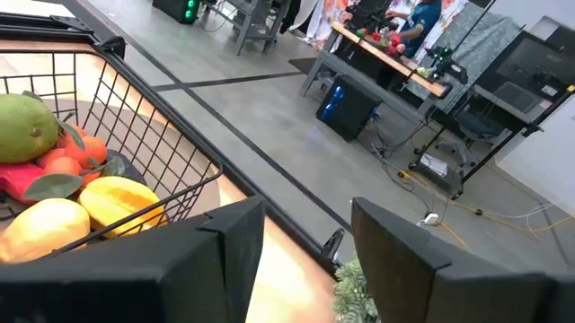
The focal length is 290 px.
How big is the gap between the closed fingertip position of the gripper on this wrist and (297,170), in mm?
1871

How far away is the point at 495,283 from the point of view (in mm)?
43

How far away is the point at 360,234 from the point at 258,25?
10.936ft

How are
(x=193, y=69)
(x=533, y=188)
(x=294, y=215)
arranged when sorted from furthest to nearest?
(x=533, y=188)
(x=193, y=69)
(x=294, y=215)

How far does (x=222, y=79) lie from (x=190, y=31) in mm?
955

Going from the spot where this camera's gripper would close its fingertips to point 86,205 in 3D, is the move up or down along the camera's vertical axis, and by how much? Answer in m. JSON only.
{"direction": "down", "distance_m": 0.028}

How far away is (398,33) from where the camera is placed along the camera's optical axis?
2508 mm

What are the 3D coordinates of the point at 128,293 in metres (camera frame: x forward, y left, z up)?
(0.034, 0.019, -0.016)

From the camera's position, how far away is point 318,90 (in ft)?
10.476

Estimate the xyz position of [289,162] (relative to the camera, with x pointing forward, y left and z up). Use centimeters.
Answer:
(201.0, -1.4, -1.4)

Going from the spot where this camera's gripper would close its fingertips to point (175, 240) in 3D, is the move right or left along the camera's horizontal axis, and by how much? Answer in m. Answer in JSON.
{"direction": "left", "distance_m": 0.031}

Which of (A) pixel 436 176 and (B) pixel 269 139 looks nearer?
(B) pixel 269 139

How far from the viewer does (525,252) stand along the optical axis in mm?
2534

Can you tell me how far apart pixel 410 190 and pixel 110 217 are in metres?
2.508

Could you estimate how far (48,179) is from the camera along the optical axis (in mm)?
306

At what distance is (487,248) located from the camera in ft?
7.572

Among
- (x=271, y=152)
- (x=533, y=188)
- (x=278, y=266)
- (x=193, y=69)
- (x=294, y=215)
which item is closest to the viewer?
(x=278, y=266)

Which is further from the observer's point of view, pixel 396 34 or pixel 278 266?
pixel 396 34

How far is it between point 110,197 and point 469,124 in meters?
3.658

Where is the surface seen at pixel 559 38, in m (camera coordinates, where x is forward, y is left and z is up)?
(3.199, -2.996, 1.354)

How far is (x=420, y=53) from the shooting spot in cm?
271.5

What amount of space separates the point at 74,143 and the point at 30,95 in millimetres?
81

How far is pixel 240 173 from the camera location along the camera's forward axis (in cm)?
52.0

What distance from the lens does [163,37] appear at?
2639 mm

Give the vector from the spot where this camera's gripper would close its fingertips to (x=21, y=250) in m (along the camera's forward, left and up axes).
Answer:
(0.143, 0.243, -0.060)

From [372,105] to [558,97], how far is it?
1.299 m

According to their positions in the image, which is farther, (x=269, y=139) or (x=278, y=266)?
(x=269, y=139)
